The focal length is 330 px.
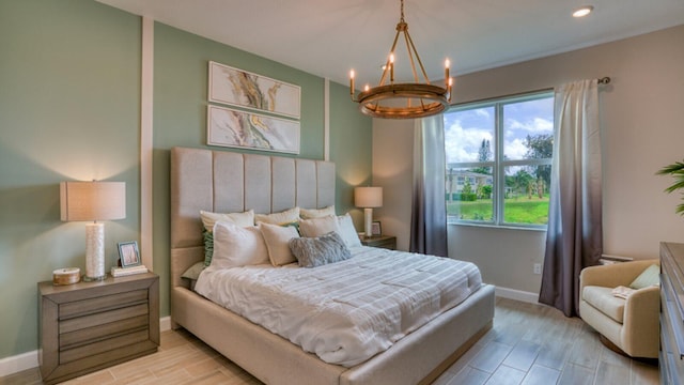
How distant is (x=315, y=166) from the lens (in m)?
4.06

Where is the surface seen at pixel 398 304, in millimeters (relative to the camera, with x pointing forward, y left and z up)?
(1954, -334, -665)

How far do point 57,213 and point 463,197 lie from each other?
4129mm

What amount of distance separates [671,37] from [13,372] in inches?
231

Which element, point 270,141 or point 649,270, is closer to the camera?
point 649,270

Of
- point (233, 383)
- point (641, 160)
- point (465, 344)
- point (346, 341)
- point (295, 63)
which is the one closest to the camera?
point (346, 341)

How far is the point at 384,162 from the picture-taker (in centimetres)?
496

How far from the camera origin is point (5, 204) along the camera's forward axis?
87.9 inches

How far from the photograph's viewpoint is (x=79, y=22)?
2.51m

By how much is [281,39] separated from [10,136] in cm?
224

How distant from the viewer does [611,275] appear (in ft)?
9.41

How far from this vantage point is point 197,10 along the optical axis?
2699mm

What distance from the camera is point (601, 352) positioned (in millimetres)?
2553

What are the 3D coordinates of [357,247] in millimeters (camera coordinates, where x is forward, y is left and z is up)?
(3600, -170, -604)

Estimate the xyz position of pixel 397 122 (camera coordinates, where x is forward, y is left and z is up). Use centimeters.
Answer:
(477, -80, 102)

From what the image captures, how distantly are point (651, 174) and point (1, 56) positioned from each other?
17.2ft

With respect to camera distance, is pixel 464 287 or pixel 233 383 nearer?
pixel 233 383

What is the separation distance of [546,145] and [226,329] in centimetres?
371

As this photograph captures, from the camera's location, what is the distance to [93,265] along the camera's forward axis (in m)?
2.38

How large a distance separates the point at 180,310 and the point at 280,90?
98.2 inches

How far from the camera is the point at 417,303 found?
2.09 meters

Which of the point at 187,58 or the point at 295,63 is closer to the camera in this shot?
the point at 187,58

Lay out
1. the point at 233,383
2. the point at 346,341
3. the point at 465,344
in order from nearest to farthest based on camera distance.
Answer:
1. the point at 346,341
2. the point at 233,383
3. the point at 465,344
